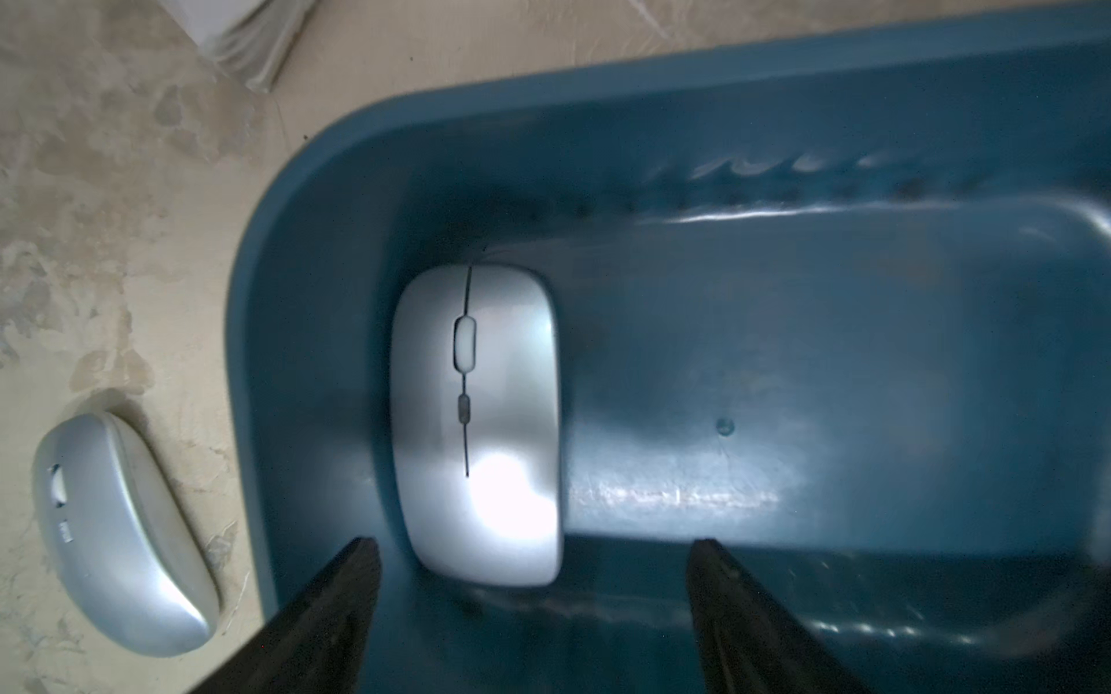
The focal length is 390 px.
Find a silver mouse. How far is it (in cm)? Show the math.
Location: (472, 350)
Opposite edges: (472, 266), (478, 583)
Apparent size = sqrt((478 - 472)**2 + (583 - 266)**2) = 317 px
Physical size ~ 9.4 cm
Depth = focal length * physical size / apparent size = 390 * 9.4 / 317 = 11.6 cm
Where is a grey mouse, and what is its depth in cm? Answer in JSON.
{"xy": [121, 547], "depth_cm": 15.4}
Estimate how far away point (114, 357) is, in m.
0.165
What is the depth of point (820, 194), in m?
0.112
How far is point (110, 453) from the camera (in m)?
0.155
